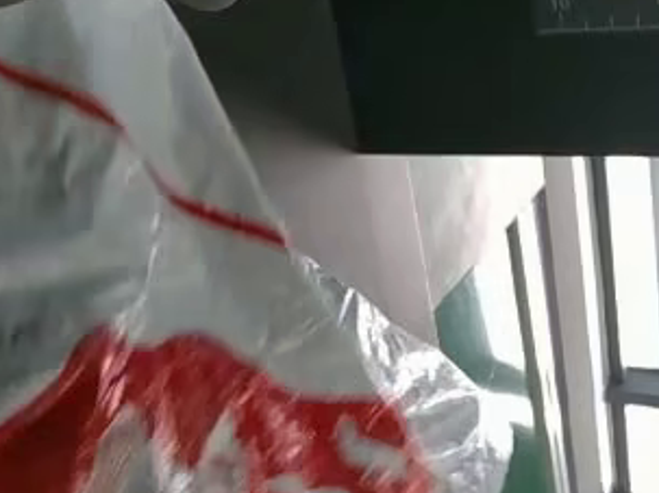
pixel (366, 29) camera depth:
39.7 cm.
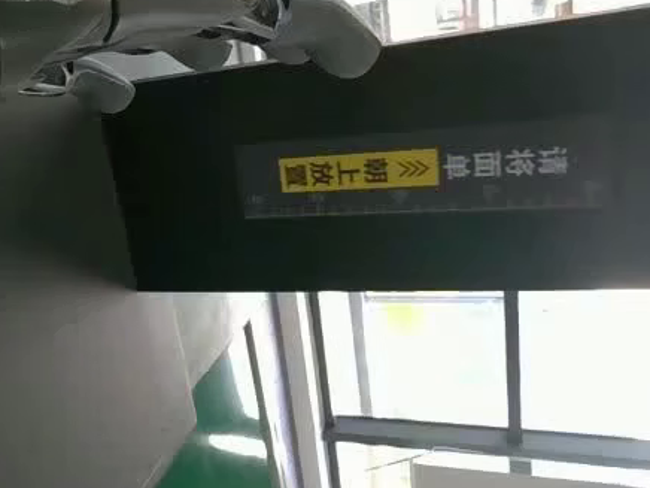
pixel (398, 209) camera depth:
39.4 cm.
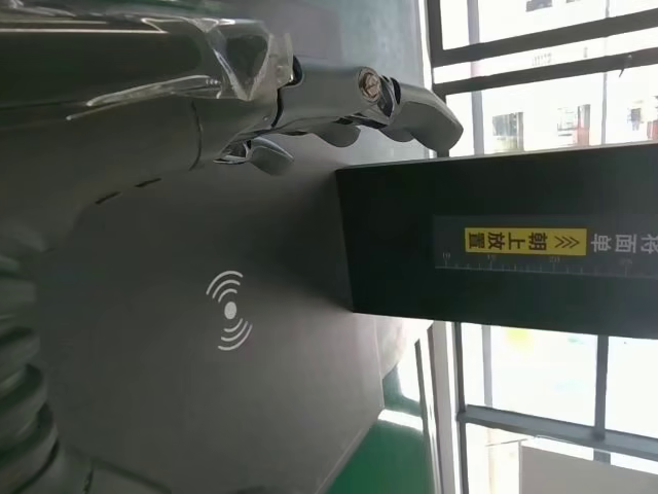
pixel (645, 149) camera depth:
29.8 cm.
